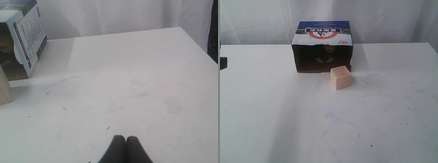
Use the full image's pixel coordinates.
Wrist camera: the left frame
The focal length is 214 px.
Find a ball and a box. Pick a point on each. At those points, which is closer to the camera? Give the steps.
Ball: at (4, 41), depth ≈ 45.4 cm
Box: at (28, 28), depth ≈ 54.7 cm
Compare the depths: 45.4 < 54.7
Closer to the camera: ball
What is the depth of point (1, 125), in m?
0.397
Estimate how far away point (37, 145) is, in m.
0.350
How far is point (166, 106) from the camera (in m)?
0.402
